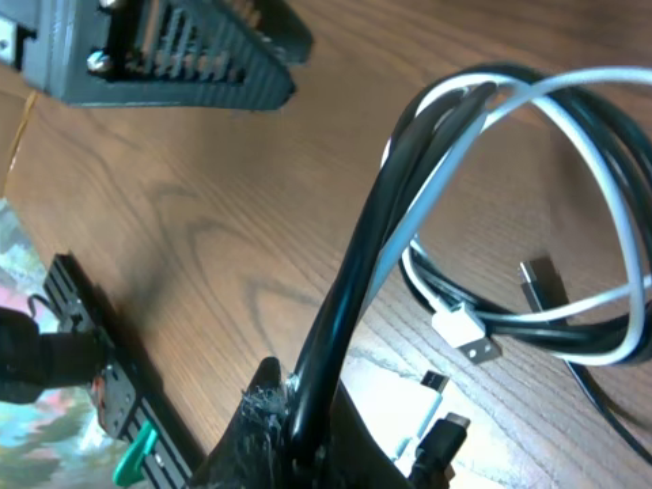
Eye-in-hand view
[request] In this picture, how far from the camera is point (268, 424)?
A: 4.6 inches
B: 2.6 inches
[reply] B: 2.6 inches
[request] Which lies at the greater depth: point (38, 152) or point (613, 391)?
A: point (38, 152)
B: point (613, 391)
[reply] A: point (38, 152)
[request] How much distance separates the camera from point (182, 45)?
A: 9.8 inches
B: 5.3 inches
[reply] B: 5.3 inches
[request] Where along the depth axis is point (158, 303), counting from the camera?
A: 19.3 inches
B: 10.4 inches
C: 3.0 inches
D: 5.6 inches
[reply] A: 19.3 inches
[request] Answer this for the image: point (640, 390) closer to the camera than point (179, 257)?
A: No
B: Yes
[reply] B: Yes
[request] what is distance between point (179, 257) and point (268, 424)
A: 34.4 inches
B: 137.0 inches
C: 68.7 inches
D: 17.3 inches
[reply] D: 17.3 inches
